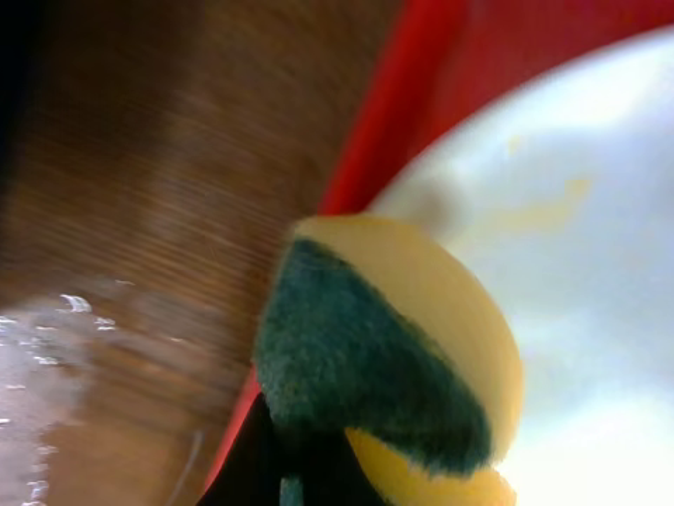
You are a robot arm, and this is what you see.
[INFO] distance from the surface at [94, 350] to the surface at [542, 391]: 13 centimeters
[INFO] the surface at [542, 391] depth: 12 centimeters
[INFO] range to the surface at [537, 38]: 11 centimeters
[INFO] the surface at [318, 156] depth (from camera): 12 centimeters
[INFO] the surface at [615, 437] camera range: 13 centimeters
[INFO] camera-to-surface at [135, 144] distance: 12 centimeters
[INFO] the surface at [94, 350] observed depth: 13 centimeters
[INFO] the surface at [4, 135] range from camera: 12 centimeters
